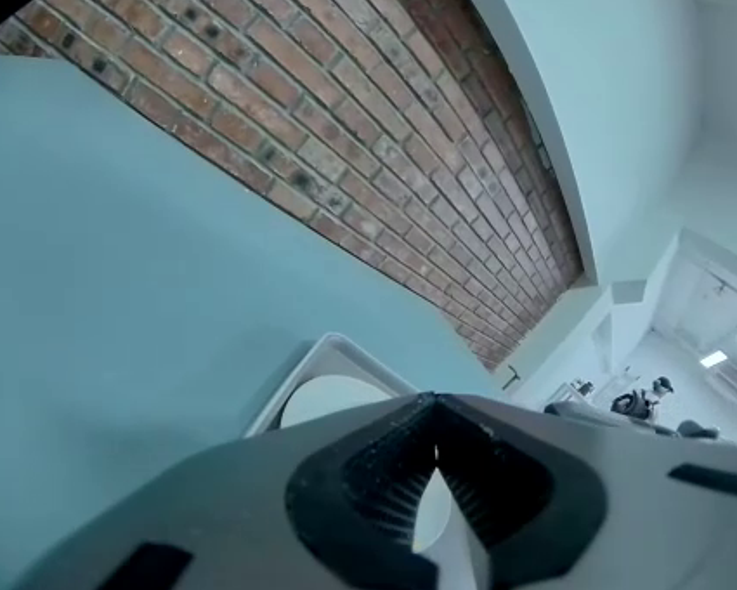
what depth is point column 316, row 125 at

53.5 cm.

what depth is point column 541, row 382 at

156.6 cm.

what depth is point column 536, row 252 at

105.0 cm.

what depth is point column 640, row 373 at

366.5 cm.

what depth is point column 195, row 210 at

35.8 cm.

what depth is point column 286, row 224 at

59.1 cm.

